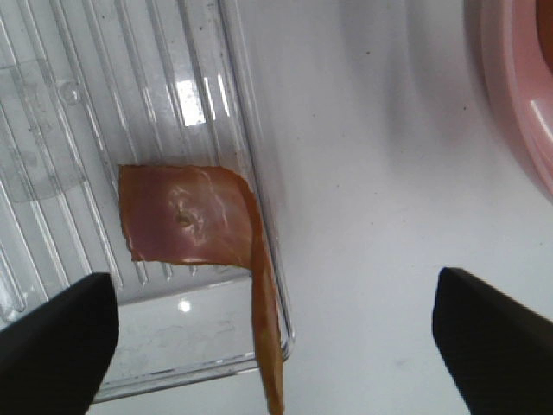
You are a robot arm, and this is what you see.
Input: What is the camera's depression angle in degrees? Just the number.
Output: 70
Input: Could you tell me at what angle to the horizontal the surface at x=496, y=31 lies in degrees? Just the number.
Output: 86
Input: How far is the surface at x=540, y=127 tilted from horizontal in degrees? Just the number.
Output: 14
